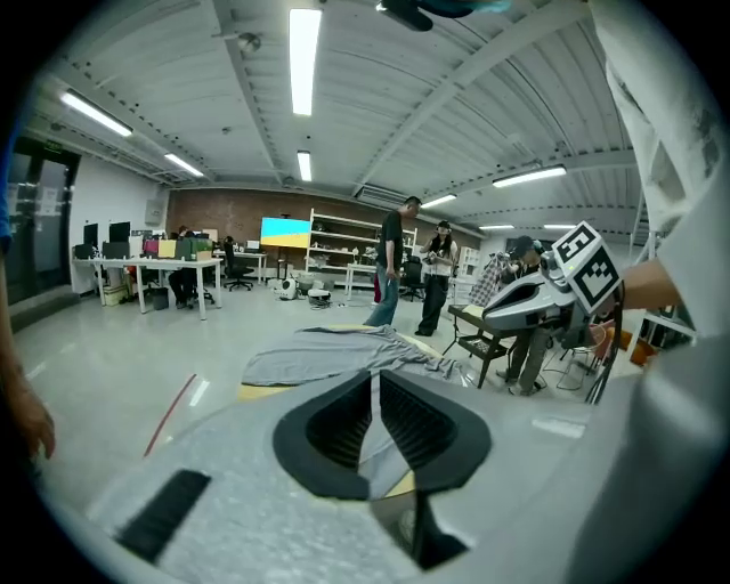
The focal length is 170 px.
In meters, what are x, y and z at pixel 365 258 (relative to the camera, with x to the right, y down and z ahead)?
(-0.205, -0.859, 4.937)

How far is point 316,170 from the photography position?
139.30 inches

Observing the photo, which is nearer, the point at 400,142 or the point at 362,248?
the point at 400,142

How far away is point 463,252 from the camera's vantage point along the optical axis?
6.194 metres

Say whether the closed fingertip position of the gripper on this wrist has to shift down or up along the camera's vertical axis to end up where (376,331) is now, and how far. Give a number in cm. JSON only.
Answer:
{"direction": "down", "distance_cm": 11.6}

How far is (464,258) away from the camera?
20.550 ft

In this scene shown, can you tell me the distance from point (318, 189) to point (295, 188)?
2.136ft

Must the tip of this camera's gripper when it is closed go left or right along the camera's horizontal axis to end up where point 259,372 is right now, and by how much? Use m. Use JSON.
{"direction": "left", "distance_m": 0.286}

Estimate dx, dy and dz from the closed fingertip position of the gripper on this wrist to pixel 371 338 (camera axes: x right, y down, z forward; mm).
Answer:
(-13, 132, 511)

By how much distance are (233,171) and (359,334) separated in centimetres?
545.2

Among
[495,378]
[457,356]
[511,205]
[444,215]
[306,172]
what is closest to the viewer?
[495,378]

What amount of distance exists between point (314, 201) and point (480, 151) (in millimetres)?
4219

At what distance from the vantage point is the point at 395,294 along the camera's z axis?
199.8 cm

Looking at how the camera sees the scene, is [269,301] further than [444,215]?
No

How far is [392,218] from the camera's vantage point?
185.9cm

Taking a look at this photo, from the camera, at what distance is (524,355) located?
4.339ft

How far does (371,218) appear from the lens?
512.7 centimetres

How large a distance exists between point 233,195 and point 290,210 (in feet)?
5.790

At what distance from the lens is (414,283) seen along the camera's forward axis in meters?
4.722

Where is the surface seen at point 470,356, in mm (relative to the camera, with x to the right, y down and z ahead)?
(1234, 867, 1934)

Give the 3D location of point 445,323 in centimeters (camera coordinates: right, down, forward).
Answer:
(137.8, 67.3, 310.6)

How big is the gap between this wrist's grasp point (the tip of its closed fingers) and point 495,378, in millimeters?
2090

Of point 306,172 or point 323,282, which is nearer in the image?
point 306,172

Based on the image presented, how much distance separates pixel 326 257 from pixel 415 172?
297.6 centimetres

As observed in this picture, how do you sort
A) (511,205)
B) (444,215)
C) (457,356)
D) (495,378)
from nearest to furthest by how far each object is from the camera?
(495,378) < (457,356) < (511,205) < (444,215)

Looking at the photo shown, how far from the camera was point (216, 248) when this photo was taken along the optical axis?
372.3 cm

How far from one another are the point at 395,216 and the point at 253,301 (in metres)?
2.784
